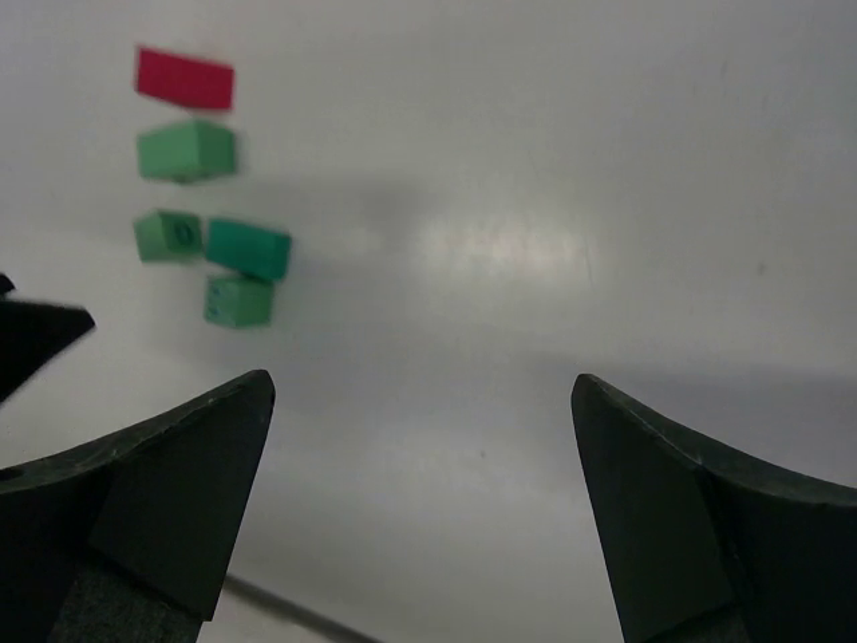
Reading the photo row by row from the top, which of the red block at <192, 83> or the windowed green block at <255, 251> would you reach first? The red block.
Which way should the gripper drift, right or left, to steer clear of the red block at <192, 83>? Right.
